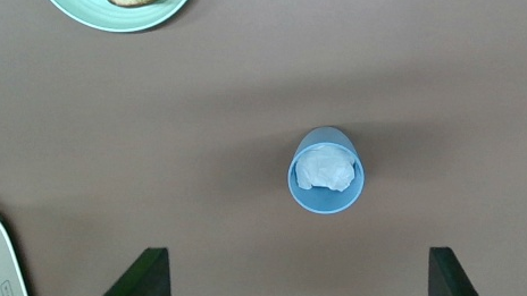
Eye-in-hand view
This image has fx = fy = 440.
Q: Still short of the crumpled white wad at <325, 171> after the jaws advance 27 inches straight ahead? Return a boolean.
A: false
